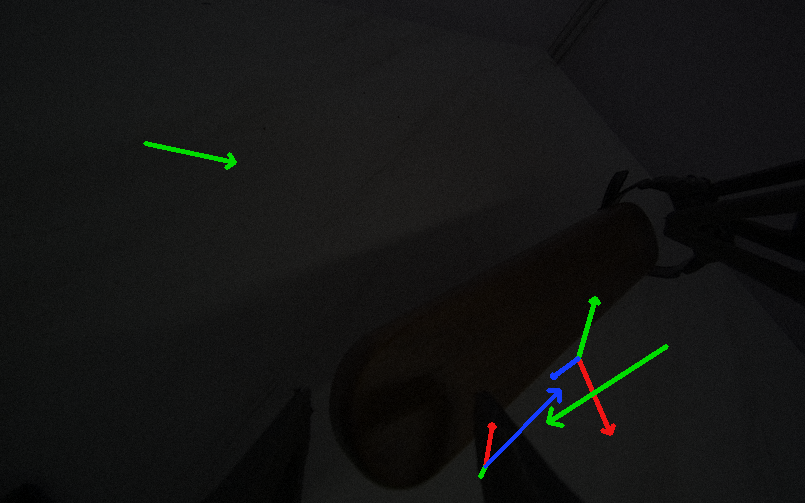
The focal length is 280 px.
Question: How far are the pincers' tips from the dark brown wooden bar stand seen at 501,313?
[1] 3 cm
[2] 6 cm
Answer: 2

